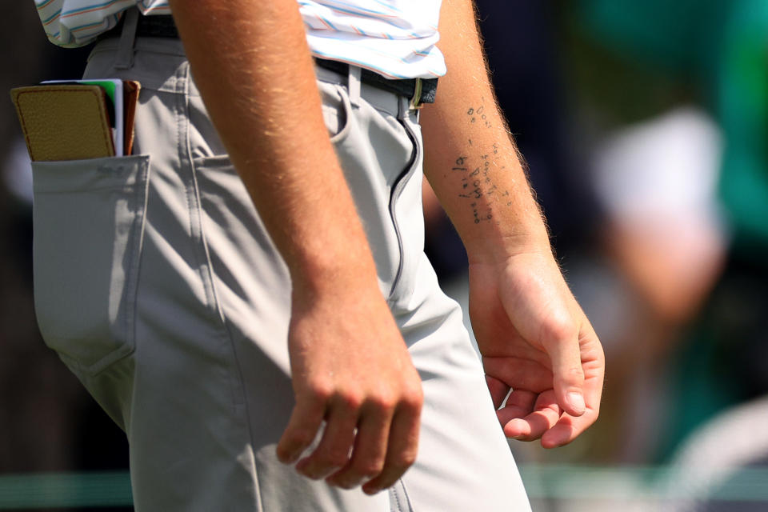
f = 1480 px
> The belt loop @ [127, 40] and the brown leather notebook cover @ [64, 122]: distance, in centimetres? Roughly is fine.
8 cm
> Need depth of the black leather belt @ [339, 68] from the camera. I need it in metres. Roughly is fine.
1.09 m
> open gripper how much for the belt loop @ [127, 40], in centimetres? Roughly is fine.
1 cm
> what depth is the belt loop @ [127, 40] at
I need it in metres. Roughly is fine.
1.07 m
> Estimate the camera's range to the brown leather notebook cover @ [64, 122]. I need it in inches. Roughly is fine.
41 in
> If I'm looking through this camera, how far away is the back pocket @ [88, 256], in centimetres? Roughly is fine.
105 cm
